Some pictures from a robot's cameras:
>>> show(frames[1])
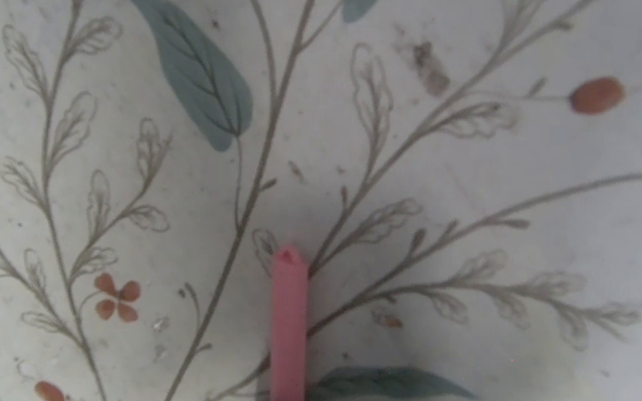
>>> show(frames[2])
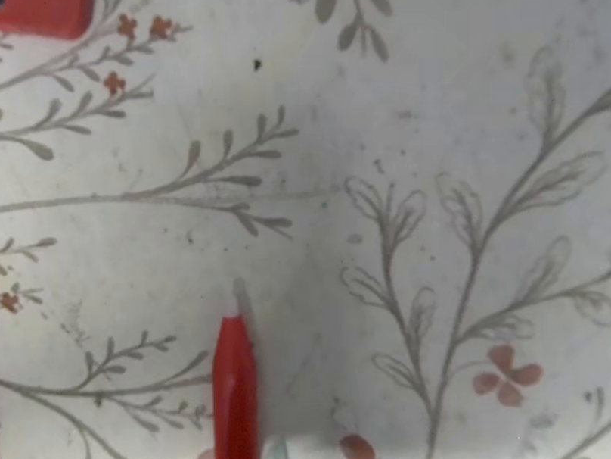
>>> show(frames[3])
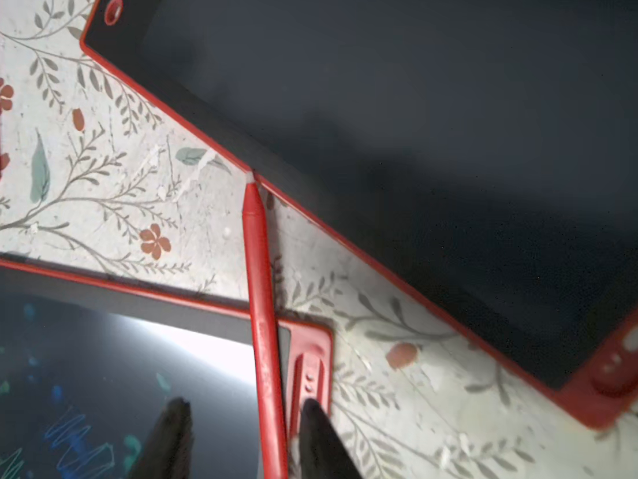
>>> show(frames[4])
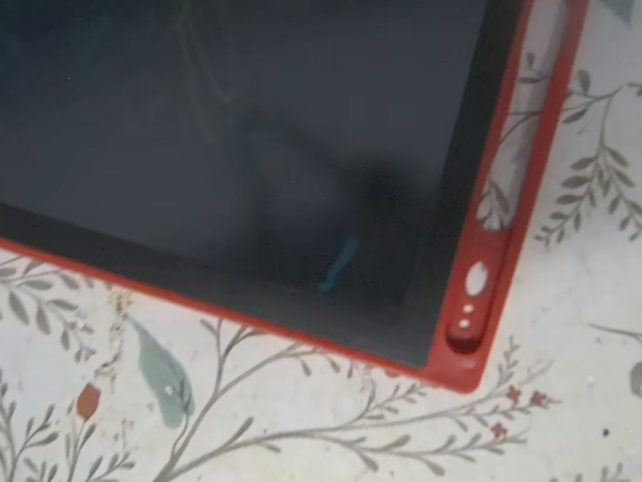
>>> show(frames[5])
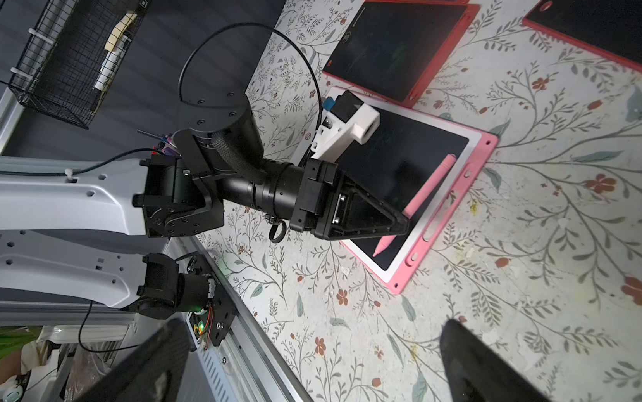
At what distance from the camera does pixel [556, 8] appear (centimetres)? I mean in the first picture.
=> Its depth is about 7.3 centimeters.
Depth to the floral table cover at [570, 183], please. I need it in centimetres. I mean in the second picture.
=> Maybe 10.0 centimeters.
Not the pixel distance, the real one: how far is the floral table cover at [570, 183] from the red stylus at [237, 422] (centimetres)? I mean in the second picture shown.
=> About 7.7 centimeters apart.
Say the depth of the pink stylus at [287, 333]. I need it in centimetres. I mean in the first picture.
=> 8.8 centimeters.
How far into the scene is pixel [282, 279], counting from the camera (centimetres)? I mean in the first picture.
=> 8.7 centimeters or so.
